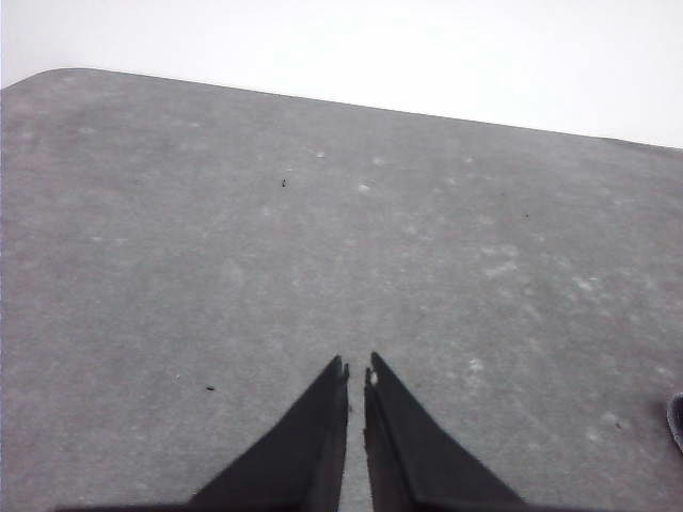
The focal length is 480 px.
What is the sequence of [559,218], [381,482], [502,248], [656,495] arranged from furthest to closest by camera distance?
[559,218]
[502,248]
[656,495]
[381,482]

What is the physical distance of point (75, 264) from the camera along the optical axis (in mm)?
321

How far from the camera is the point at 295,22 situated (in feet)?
2.146

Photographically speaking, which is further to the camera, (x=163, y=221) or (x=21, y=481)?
(x=163, y=221)

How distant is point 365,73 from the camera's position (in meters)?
0.690

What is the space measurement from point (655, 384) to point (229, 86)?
2.065 ft

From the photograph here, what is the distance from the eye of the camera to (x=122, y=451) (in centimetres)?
21.7

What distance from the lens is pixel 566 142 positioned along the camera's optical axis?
0.700 meters

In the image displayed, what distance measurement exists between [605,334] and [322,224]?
0.748 feet

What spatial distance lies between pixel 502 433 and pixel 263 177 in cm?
31.9

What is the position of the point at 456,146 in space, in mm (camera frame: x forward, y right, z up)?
(619, 129, 139)

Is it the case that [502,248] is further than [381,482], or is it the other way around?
[502,248]

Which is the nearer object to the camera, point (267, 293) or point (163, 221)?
point (267, 293)

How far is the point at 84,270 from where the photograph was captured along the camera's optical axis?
317mm

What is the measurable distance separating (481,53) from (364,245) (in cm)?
42.9

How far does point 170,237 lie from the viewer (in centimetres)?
36.2

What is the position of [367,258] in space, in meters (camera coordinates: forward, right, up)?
(0.376, 0.010, -0.003)

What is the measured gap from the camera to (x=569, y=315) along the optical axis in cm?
35.0

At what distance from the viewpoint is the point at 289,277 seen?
1.120 ft

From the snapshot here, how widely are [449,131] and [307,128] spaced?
0.201 meters

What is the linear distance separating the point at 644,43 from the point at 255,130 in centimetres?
54.3

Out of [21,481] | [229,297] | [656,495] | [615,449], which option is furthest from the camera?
[229,297]

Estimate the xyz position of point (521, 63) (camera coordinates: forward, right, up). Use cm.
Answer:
(68.3, 23.3, 26.9)
